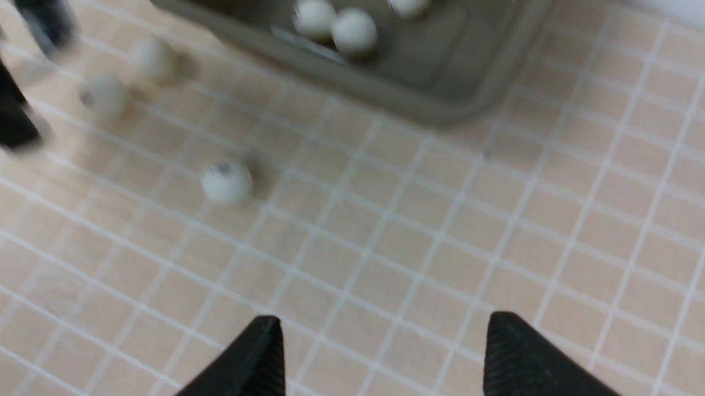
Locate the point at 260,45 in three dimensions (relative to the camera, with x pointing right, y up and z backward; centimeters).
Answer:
(-7.1, 11.7, -43.0)

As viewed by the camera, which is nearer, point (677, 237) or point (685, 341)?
point (685, 341)

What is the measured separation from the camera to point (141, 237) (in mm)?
468

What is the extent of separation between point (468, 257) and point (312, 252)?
12.6cm

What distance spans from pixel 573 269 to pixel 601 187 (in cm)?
7.5

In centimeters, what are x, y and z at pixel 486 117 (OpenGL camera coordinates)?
(11.7, 7.0, -48.2)

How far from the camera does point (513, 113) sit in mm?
482

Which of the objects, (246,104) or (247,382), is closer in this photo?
(247,382)

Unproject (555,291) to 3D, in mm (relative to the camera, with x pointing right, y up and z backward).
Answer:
(158, -73, -427)

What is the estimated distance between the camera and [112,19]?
550 millimetres

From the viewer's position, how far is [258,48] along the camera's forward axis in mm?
432

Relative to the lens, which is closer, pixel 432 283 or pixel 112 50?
pixel 432 283

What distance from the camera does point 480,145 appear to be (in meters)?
0.474

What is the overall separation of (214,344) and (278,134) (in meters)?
0.186

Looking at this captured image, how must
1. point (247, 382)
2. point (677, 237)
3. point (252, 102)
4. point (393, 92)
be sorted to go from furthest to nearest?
point (252, 102), point (677, 237), point (393, 92), point (247, 382)

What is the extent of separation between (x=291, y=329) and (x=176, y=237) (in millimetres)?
126

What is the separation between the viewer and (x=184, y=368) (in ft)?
1.404

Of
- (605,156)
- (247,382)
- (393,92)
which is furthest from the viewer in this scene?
(605,156)

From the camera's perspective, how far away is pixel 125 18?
0.549 m

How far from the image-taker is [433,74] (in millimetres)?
503

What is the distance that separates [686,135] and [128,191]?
478 mm

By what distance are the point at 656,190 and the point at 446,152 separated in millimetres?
172

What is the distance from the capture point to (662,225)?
43.8cm
